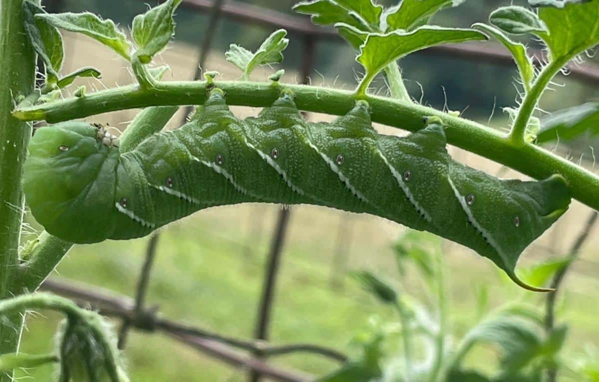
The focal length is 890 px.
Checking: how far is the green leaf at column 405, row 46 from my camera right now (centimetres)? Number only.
12.5
